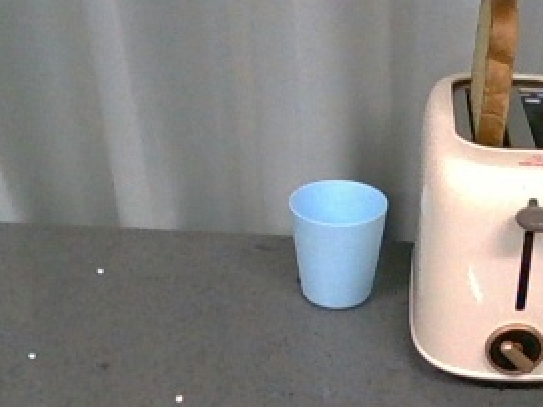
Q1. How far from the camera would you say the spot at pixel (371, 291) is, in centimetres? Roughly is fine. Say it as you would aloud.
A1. sixty-eight centimetres

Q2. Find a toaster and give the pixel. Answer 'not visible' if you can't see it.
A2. (513, 231)

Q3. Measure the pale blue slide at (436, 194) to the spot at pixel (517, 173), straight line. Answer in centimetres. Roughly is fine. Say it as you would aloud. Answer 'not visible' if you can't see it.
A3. not visible

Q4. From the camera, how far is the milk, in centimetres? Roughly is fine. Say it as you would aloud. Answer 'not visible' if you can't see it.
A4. not visible

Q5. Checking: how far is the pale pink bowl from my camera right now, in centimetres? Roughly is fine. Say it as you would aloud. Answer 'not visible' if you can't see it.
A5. not visible

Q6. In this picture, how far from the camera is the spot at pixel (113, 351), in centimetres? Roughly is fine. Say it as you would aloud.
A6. sixty-one centimetres

